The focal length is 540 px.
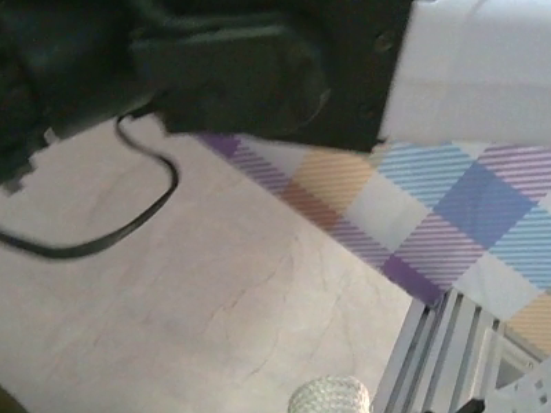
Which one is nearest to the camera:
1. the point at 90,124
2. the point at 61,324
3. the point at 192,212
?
the point at 90,124

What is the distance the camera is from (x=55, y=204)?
0.539m

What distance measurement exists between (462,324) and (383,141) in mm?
564

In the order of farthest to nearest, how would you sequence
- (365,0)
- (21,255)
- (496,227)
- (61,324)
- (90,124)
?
(496,227) > (21,255) > (61,324) > (90,124) > (365,0)

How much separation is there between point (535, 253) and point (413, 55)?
57.1cm

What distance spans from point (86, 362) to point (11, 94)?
0.327 m

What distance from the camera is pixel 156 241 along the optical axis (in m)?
0.560

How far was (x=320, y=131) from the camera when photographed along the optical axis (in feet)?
0.573

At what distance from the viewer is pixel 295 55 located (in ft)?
0.488

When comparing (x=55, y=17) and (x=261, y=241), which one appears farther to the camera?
(x=261, y=241)

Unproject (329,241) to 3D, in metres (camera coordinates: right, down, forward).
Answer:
(0.068, 0.045, 0.676)

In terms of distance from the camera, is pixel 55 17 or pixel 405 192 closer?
pixel 55 17

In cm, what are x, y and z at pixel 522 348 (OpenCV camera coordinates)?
(32.4, 18.7, 68.7)

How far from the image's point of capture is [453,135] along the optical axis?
176 millimetres

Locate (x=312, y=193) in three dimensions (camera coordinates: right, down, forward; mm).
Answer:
(51, -17, 752)

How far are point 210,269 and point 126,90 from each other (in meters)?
0.396

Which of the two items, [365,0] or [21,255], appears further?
[21,255]

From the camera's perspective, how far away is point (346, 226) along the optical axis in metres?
0.750

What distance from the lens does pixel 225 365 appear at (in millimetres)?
492

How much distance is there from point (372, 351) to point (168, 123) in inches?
18.57

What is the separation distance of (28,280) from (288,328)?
0.824ft

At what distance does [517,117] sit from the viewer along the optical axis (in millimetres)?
172

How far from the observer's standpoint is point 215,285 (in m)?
0.553
